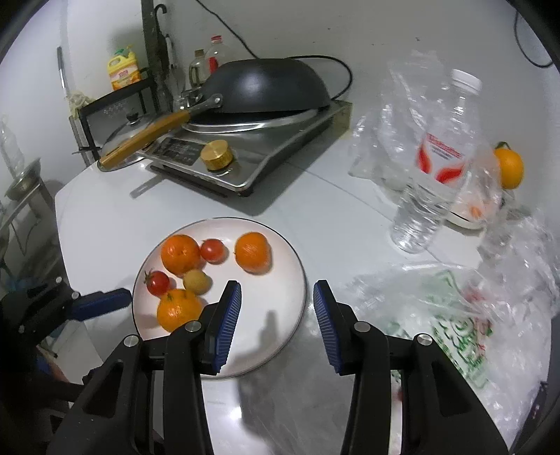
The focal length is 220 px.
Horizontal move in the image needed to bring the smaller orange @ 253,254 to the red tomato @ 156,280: left.
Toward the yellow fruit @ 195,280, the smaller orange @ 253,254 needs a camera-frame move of 2.3 inches to the left, 1.0 inches down and 0.4 inches back.
